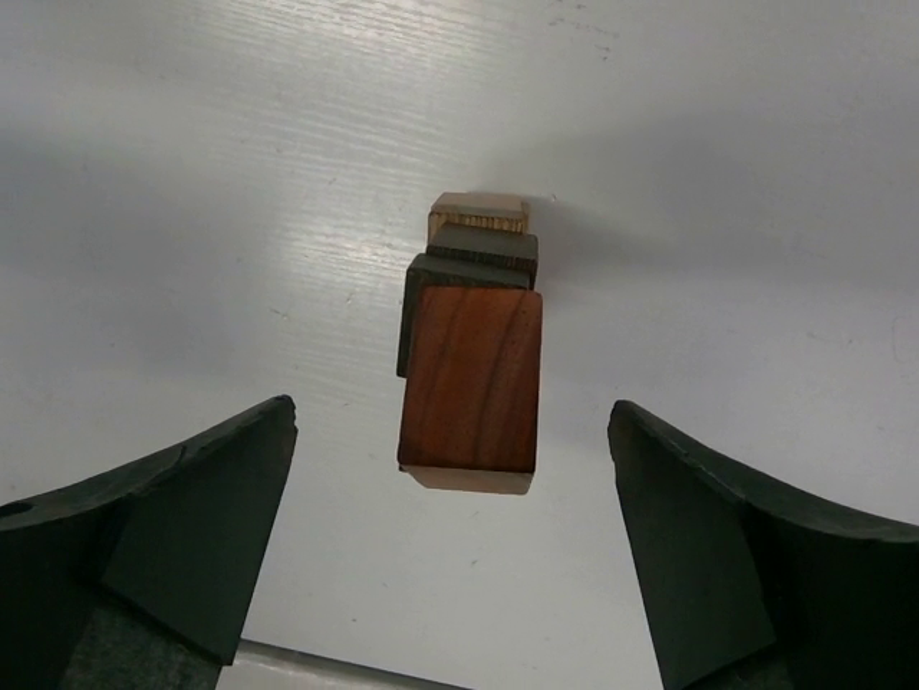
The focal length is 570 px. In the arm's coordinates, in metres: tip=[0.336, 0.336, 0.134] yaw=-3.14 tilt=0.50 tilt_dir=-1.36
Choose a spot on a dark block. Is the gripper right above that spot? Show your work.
Dark block: pixel (493, 247)
Spot straight below the gripper: (450, 412)
Offset right in the picture ~ 0.009 m
Offset up in the picture ~ 0.040 m
Picture right, in the arm's axes = (cos(yaw), sin(yaw)) = (cos(-3.14), sin(-3.14)) = (-1.000, -0.002)
Picture up, in the arm's axes = (-sin(yaw), cos(yaw)) = (0.002, -1.000)
Move = offset right * picture right + offset up * picture up = 0.009 * (-1.000, -0.002) + 0.040 * (0.002, -1.000) = (-0.009, -0.040) m
New position = tip + move = (0.336, 0.336) + (-0.009, -0.040) = (0.327, 0.296) m
Length of the move = sqrt((-0.009)**2 + (-0.040)**2) = 0.041 m
Lined up (within 0.02 m)? 0.041 >= 0.02, so no
